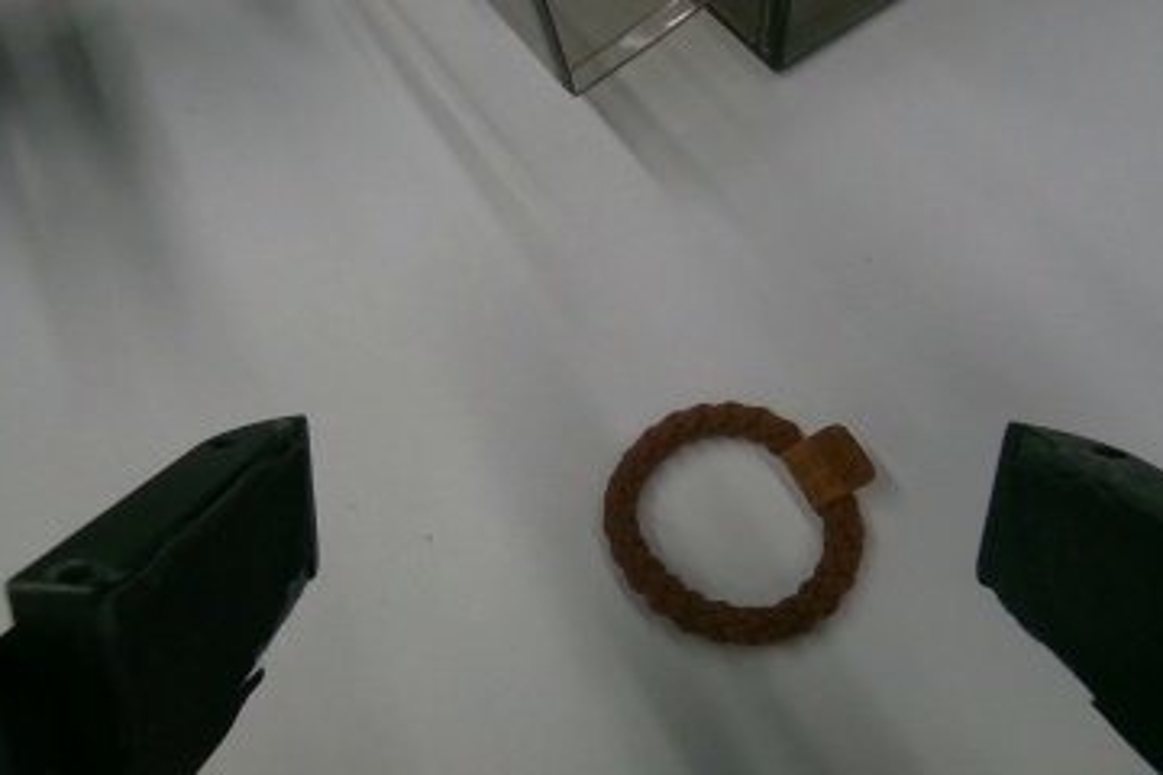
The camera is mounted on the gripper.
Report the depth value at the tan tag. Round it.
15 cm

